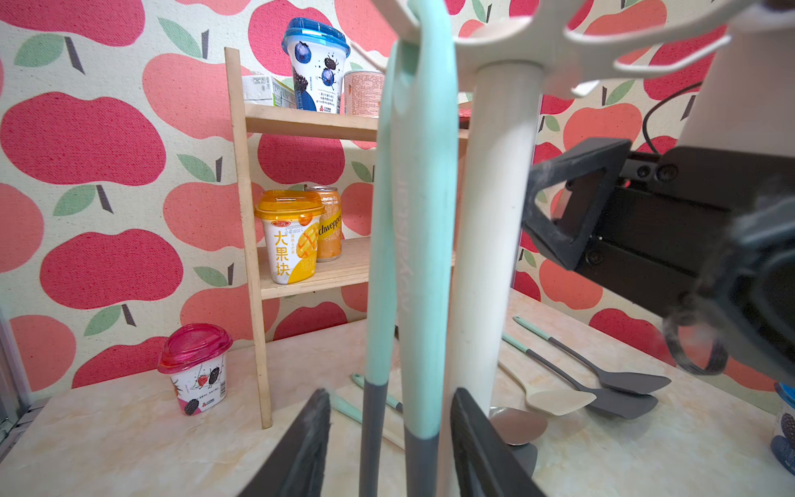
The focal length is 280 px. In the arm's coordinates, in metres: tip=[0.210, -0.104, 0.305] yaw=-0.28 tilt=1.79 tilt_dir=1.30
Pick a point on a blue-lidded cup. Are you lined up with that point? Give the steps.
Blue-lidded cup: pixel (316, 47)
Spot straight below the gripper: (392, 400)
Offset right in the picture ≈ -0.110 m
Offset up in the picture ≈ 0.346 m
Picture right, in the arm's axes = (cos(yaw), sin(yaw)) = (cos(-0.28), sin(-0.28)) = (0.961, -0.276)
Picture up, in the arm's axes = (-sin(yaw), cos(yaw)) = (0.276, 0.961)
Move = offset right × picture right + offset up × picture up = -0.110 × (0.961, -0.276) + 0.346 × (0.276, 0.961) = (-0.010, 0.363) m
Target = tip + move = (0.210, -0.104) + (-0.010, 0.363) = (0.200, 0.259) m
Distance to move = √((-0.010)² + 0.363²) = 0.363 m
Lined up (within 0.02 m)? 0.363 ≥ 0.02, so no
